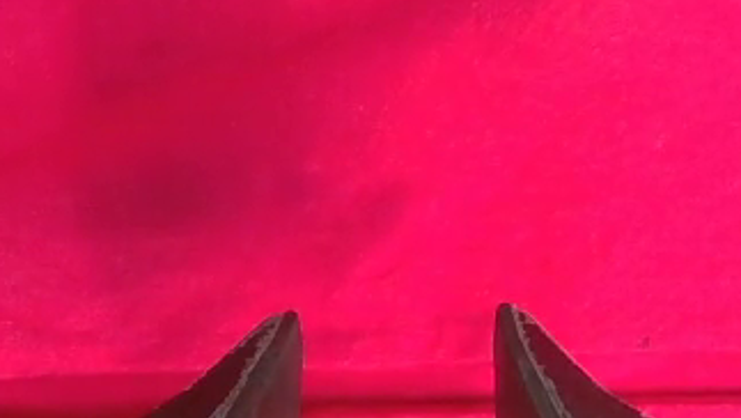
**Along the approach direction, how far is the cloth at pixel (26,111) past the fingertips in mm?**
32

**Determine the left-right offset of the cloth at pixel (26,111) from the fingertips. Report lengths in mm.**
left: 63

